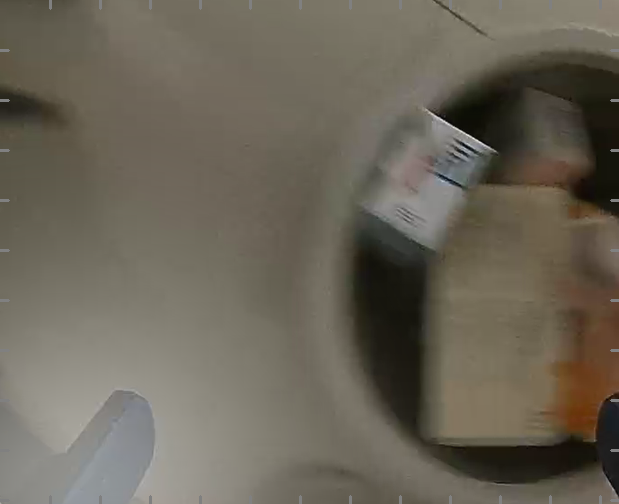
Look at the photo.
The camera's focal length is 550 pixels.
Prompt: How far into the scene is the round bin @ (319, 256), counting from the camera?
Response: around 10.3 inches

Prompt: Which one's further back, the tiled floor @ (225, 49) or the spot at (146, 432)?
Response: the tiled floor @ (225, 49)

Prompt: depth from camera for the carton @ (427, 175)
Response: around 10.8 inches

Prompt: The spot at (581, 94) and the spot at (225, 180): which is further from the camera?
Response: the spot at (225, 180)

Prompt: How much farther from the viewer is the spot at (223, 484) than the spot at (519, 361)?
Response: around 10.4 inches

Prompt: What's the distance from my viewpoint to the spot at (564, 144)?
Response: around 11.6 inches

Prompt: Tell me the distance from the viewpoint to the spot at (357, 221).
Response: around 10.8 inches

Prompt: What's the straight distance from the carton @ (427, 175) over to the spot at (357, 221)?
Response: around 1.7 inches

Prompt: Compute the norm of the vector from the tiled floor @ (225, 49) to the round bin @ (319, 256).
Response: around 12.2 inches

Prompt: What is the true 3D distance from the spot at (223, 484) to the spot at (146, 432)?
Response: around 20.0 inches

